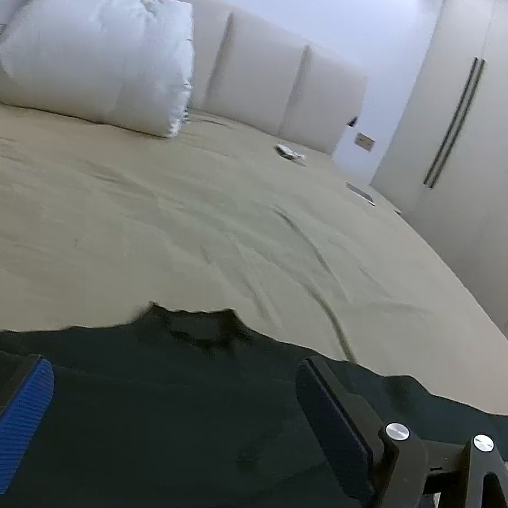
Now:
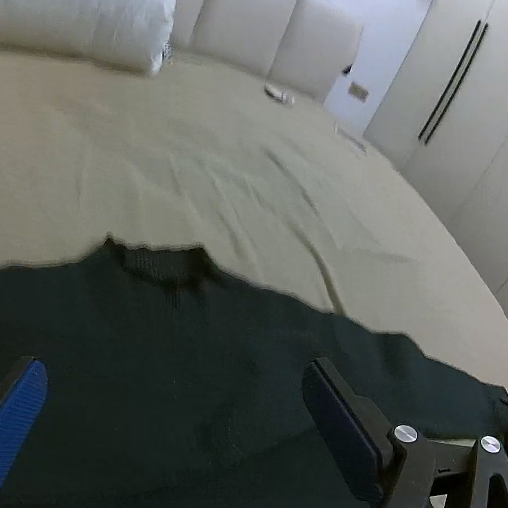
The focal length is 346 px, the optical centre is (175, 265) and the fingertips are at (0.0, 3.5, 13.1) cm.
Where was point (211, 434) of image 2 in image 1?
[238, 467]
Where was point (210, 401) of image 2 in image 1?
[244, 436]
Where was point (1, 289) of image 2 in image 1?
[63, 347]
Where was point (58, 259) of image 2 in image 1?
[111, 322]
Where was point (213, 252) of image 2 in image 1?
[241, 315]
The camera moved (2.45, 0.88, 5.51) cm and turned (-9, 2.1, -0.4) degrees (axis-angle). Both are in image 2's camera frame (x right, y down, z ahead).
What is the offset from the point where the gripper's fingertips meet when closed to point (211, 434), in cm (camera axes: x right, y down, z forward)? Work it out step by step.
Same point in image 1: (238, 467)
Lens distortion: too large to triangulate
Estimated depth ≈ 22.1 cm
Right of the camera ≈ 2.5 cm
Down from the camera ≈ 11.9 cm
Offset = (right, down, depth) - fingertips = (2.5, 11.9, 22.1) - (0.0, 3.5, 13.1) = (2.5, 8.4, 9.0) cm
Between the fingers? no
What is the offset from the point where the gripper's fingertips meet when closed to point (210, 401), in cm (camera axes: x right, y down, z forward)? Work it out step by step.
Same point in image 1: (244, 436)
Lens distortion: too large to triangulate
Estimated depth ≈ 24.2 cm
Right of the camera ≈ 2.6 cm
Down from the camera ≈ 10.0 cm
Offset = (right, down, depth) - fingertips = (2.6, 10.0, 24.2) - (0.0, 3.5, 13.1) = (2.6, 6.5, 11.1) cm
Between the fingers? no
